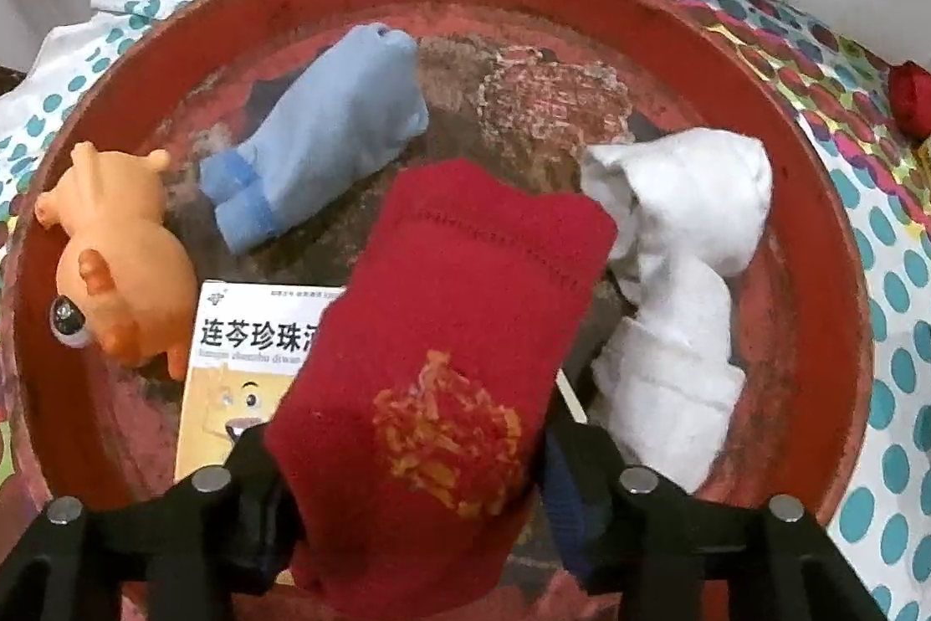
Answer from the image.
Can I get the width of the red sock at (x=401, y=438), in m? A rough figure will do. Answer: 0.05 m
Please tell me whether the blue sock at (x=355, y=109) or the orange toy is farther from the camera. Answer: the blue sock
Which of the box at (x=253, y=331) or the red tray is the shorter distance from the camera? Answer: the box
